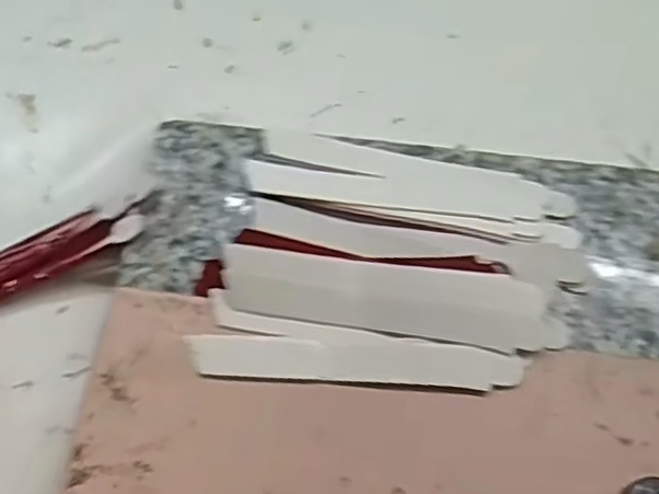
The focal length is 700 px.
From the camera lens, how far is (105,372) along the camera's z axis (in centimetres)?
36.8

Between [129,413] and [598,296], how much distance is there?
0.272 metres

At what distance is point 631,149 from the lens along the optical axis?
507 millimetres

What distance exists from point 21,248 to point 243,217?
0.141 metres

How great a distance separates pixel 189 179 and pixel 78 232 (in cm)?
7.7

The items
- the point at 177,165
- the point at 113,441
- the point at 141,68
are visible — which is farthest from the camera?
the point at 141,68

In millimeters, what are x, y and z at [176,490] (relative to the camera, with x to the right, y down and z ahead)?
(-78, 124, 343)

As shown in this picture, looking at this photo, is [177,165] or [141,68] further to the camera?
[141,68]

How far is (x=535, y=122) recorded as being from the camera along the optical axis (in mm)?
520

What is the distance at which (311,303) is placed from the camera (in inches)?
15.43

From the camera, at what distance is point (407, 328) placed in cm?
38.9

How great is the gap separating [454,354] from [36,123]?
0.323m

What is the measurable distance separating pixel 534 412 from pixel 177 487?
191mm

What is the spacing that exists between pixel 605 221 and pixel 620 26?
18.8 cm

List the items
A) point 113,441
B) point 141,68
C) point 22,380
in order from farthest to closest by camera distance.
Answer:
point 141,68
point 22,380
point 113,441

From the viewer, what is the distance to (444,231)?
415 mm

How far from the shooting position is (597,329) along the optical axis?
0.407 m

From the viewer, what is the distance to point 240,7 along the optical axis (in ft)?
1.792

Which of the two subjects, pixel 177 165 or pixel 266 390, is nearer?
pixel 266 390

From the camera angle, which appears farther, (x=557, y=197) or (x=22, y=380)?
(x=557, y=197)

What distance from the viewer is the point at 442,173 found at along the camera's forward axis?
17.36 inches

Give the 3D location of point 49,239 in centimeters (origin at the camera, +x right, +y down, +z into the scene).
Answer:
(-17.4, -0.5, 42.1)

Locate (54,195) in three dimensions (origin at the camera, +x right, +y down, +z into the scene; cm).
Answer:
(-18.3, -3.4, 45.1)
